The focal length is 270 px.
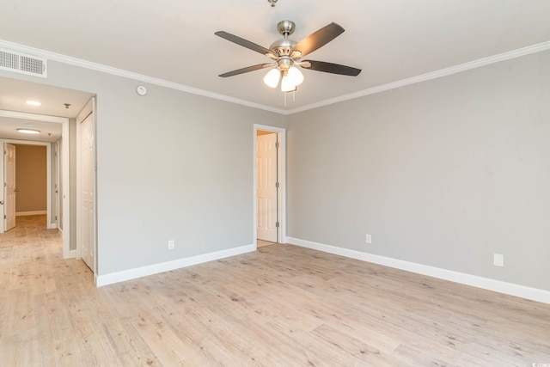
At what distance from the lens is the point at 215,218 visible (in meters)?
4.23

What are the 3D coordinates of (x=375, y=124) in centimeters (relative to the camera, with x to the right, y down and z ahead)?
(147, -87, 398)

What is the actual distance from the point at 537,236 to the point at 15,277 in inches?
237

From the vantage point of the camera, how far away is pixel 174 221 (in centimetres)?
378

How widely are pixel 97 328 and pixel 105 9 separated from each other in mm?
2560

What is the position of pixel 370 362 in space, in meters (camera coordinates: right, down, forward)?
(0.65, 1.21, 1.84)

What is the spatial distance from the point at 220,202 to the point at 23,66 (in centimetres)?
271

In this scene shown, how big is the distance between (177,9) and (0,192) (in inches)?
266

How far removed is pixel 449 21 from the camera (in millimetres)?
2248

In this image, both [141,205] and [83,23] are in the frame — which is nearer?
[83,23]

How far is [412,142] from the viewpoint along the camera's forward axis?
11.8ft

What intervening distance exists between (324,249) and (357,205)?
999mm

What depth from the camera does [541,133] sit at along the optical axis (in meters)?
2.71

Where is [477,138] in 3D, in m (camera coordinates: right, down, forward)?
(2.31, -0.51, 3.09)

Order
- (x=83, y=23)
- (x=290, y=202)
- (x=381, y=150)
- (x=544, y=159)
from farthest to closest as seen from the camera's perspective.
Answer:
(x=290, y=202), (x=381, y=150), (x=544, y=159), (x=83, y=23)

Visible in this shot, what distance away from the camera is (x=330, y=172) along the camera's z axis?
15.0ft

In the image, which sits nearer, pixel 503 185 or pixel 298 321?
pixel 298 321

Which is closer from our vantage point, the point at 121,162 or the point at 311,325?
the point at 311,325

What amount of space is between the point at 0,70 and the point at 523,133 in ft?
17.2

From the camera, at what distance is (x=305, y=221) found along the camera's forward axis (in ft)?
16.4

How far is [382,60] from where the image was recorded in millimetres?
3004

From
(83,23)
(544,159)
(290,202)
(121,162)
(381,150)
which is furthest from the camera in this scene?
(290,202)

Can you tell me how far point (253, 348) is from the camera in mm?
1996
